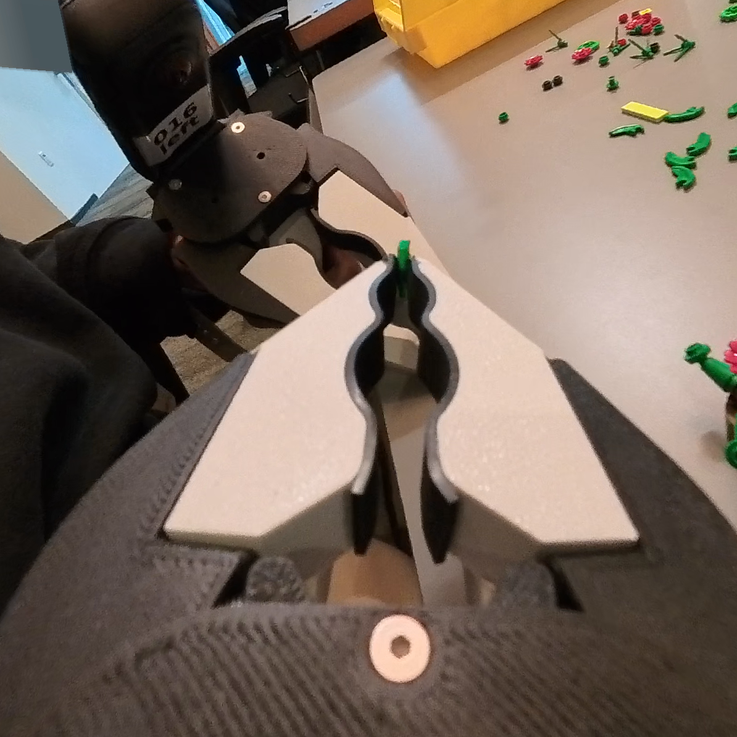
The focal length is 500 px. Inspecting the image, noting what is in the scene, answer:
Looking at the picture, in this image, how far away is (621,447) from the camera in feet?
0.25

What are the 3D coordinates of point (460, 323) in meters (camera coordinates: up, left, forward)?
(0.010, -0.020, 0.102)

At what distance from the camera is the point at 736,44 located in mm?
269

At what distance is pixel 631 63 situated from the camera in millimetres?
312

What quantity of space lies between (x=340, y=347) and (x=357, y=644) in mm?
54

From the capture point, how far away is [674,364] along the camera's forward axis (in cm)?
16.6

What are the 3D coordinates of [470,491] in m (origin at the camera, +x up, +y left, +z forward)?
(-0.016, -0.015, 0.072)

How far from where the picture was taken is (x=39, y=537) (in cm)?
19.2

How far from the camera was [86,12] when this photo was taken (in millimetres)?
141

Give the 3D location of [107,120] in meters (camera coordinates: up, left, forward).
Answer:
(0.095, 0.096, 0.184)

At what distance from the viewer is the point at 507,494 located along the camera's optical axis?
0.07 m

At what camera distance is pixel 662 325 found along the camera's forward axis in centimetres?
17.8

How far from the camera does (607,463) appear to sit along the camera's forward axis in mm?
74
